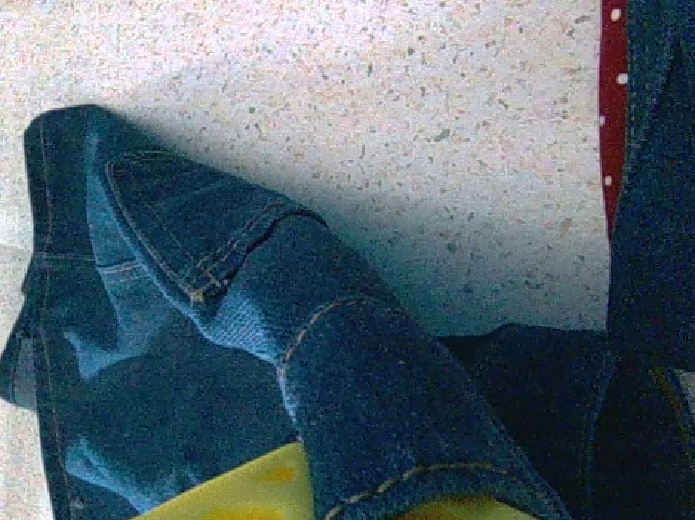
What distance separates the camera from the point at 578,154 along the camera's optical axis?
199 mm

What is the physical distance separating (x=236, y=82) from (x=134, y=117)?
0.303ft

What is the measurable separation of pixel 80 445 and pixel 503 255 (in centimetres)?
28.1

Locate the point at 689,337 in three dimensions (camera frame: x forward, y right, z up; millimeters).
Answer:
(122, 71, -16)

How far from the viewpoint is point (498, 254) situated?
0.712ft

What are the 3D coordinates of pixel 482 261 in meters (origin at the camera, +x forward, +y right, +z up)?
(0.221, 0.050, -0.001)

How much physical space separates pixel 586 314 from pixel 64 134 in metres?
0.337

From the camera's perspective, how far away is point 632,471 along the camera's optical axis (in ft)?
0.576

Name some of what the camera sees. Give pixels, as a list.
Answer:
- red skirt (617, 49)

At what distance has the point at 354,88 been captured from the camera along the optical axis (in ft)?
0.831

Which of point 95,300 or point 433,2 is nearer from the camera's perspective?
point 433,2

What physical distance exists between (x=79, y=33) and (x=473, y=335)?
1.113 ft

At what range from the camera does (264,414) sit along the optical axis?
0.255m

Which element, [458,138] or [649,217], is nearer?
[649,217]

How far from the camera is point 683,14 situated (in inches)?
4.37

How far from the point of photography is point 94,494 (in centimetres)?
36.8

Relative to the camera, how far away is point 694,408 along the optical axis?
0.594 feet
